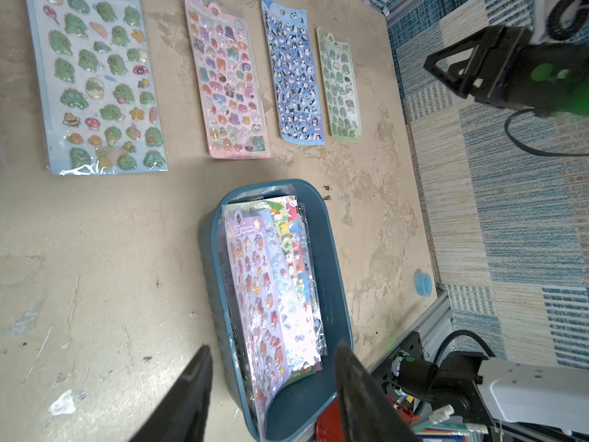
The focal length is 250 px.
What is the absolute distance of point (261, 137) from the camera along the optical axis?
33.8cm

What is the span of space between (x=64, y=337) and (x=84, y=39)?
0.825 feet

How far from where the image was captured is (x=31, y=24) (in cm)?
18.6

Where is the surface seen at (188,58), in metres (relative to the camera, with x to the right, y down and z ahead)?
(-0.127, -0.183, 0.283)

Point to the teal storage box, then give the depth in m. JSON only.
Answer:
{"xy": [331, 245], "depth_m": 0.329}

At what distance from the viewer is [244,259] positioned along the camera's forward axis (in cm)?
26.1

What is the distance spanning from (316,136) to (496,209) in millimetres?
484

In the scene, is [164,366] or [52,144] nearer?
[52,144]

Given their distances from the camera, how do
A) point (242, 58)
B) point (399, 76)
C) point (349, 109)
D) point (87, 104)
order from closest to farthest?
point (87, 104) → point (242, 58) → point (349, 109) → point (399, 76)

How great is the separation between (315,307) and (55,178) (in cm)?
31.0

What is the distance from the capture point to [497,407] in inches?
14.44

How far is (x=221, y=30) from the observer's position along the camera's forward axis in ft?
1.027

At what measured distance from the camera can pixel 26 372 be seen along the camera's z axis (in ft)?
0.575

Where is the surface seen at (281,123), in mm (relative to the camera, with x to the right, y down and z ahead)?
(-21, -135, 361)

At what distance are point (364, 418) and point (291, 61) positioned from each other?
437 millimetres

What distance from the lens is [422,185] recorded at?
2.338 feet

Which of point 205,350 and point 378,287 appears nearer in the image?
point 205,350

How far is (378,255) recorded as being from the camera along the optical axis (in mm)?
508
